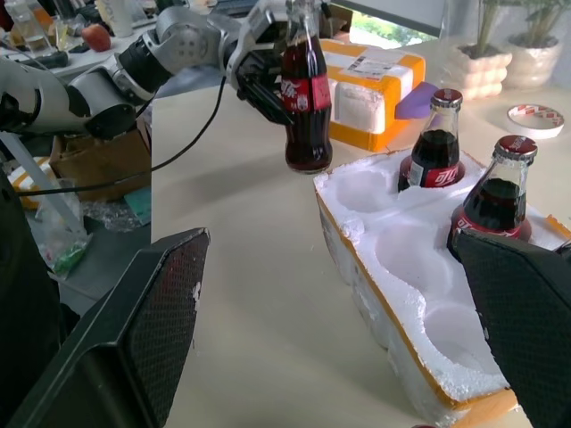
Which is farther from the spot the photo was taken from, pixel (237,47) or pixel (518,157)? pixel (237,47)
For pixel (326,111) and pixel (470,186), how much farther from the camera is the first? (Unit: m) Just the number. 0.096
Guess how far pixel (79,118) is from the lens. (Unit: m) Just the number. 0.421
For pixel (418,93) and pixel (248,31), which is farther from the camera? pixel (418,93)
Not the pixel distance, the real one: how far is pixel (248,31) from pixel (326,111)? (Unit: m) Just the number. 0.132
